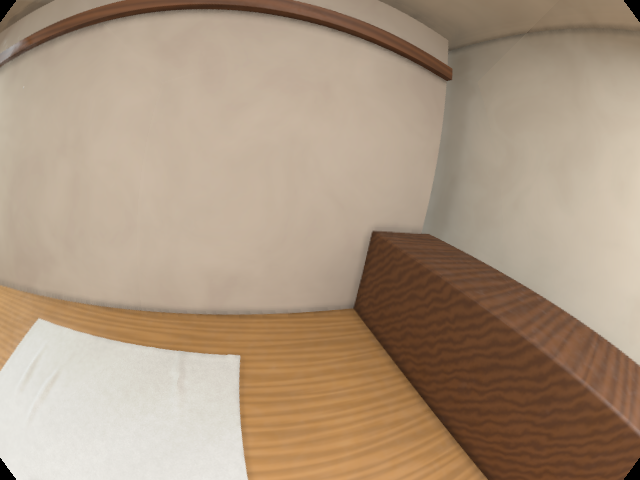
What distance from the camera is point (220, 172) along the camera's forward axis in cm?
71.6

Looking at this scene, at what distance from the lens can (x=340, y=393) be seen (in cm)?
62.2

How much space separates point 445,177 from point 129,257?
1.575m

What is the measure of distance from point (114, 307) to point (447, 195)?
1759 mm

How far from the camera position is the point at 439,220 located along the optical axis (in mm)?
1207

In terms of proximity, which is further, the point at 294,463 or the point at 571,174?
the point at 571,174

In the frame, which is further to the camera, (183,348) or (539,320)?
(183,348)

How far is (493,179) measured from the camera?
2.820 ft

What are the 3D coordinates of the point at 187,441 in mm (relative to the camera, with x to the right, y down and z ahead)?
(-331, 503, 358)

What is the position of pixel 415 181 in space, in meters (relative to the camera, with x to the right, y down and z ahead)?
(0.434, -0.266, 0.977)

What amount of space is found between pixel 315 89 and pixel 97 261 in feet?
3.563

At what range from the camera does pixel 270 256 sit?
2.893 feet

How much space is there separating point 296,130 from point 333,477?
40.76 inches

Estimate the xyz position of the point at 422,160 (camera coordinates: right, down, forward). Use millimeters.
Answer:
(467, -363, 951)

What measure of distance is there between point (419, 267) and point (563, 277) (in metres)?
0.629

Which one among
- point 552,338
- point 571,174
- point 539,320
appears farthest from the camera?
point 571,174

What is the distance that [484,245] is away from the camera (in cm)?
91.9

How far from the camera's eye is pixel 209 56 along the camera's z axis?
0.551 m

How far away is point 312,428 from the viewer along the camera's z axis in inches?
19.28

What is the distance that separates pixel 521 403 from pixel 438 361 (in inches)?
11.97

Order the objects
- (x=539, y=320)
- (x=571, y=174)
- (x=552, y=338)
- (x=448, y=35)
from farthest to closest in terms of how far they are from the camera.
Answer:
1. (x=448, y=35)
2. (x=571, y=174)
3. (x=539, y=320)
4. (x=552, y=338)

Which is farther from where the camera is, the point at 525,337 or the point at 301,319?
the point at 301,319

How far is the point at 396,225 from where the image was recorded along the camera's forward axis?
40.33 inches
